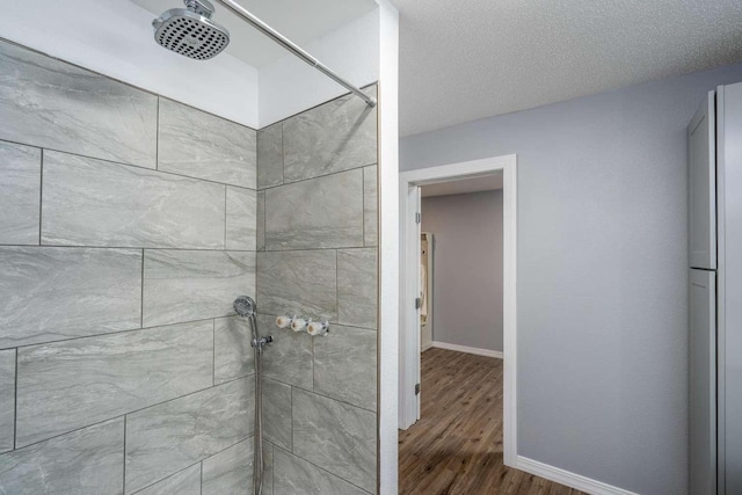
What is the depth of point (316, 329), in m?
1.359
